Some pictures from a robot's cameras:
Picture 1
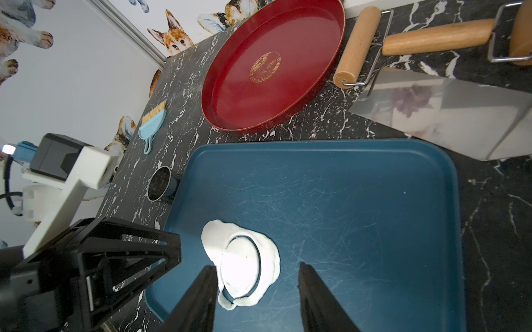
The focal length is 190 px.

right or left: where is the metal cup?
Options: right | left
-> left
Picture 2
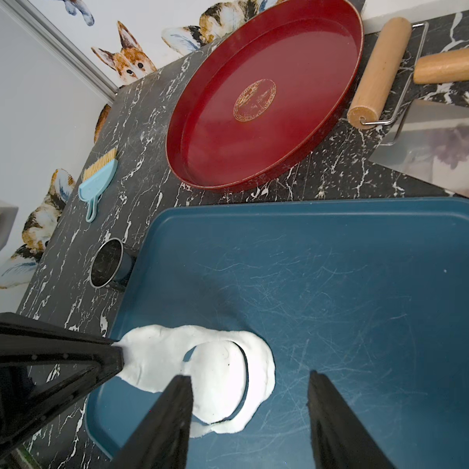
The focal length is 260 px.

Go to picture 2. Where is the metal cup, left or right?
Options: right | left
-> left
